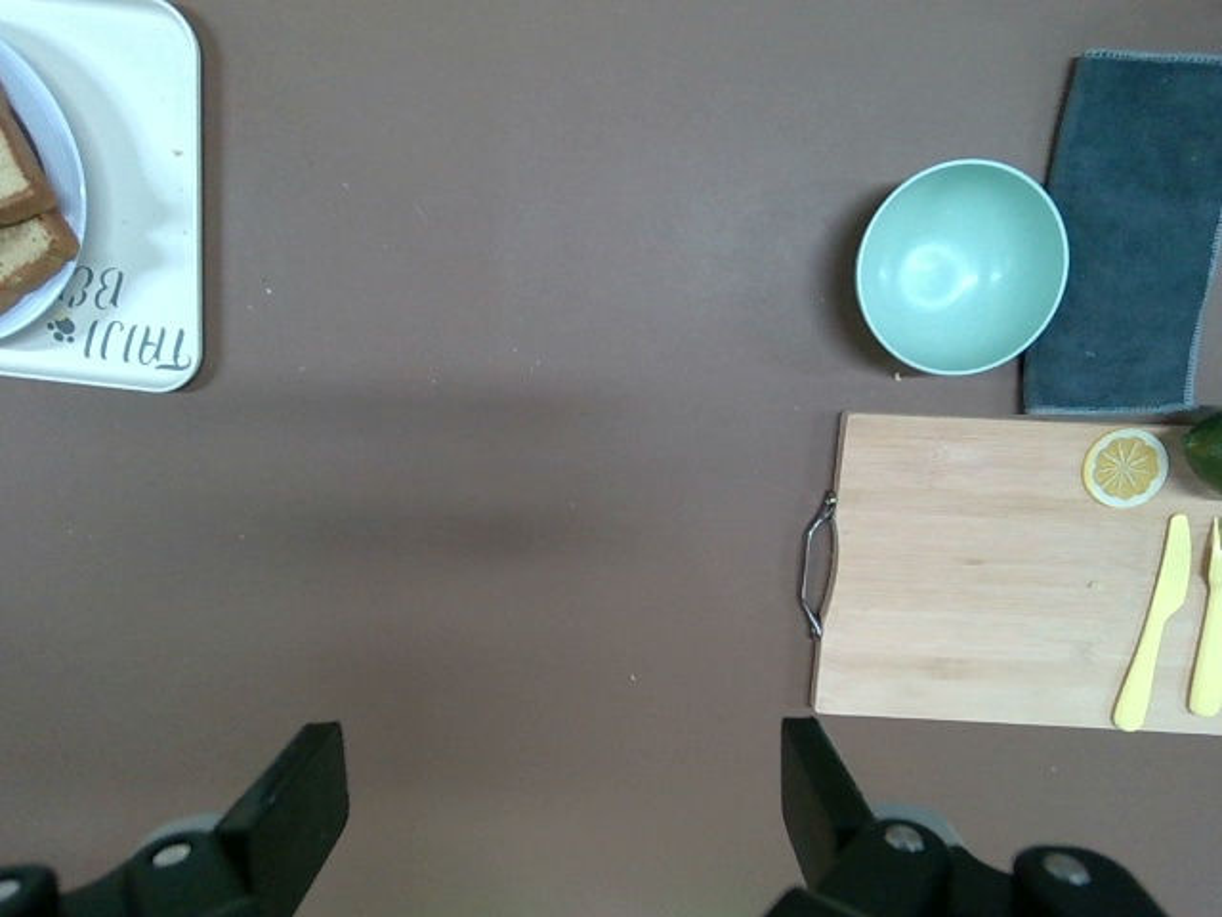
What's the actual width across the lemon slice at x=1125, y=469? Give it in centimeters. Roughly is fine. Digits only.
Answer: 6
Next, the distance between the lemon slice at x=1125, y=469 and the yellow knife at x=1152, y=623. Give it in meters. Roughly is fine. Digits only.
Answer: 0.13
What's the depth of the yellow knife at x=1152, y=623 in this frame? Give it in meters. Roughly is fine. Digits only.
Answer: 0.55
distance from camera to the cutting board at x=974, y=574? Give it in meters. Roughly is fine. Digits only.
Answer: 0.55
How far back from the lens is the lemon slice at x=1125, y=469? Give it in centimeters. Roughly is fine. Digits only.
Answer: 53
